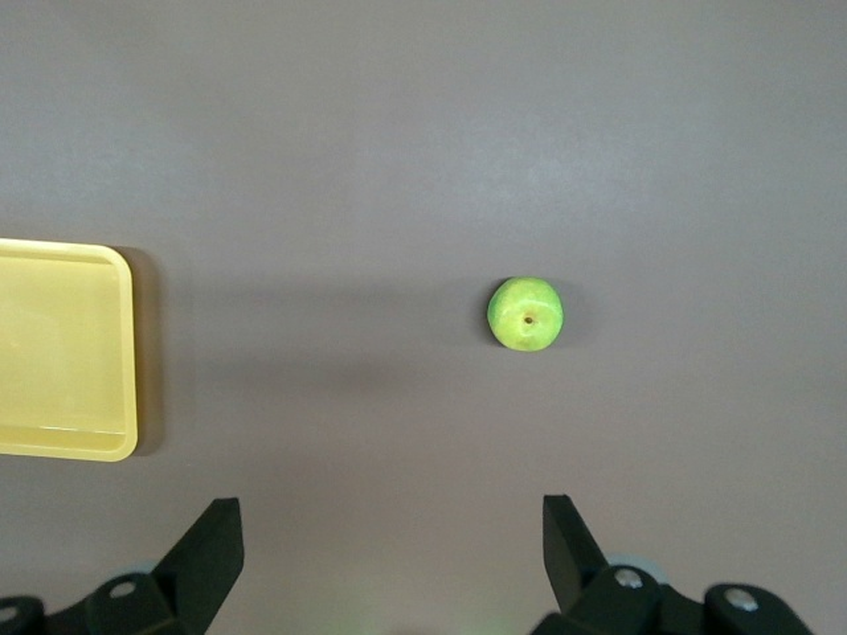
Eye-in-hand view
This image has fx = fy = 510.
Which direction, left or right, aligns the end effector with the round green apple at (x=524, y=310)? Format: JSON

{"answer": "right"}

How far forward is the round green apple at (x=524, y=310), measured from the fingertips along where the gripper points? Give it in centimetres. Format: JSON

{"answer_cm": 37.3}

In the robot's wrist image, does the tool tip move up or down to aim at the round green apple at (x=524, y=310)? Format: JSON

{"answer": "up"}

